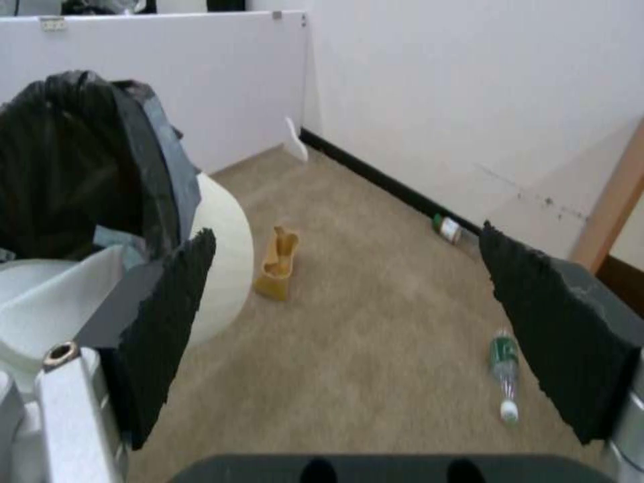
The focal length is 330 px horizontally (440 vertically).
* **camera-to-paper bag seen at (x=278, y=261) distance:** 861 mm
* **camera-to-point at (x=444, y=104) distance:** 1074 mm
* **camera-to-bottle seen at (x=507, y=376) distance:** 732 mm
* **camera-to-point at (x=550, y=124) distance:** 903 mm
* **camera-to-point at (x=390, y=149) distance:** 1256 mm
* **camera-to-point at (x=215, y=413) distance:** 636 mm
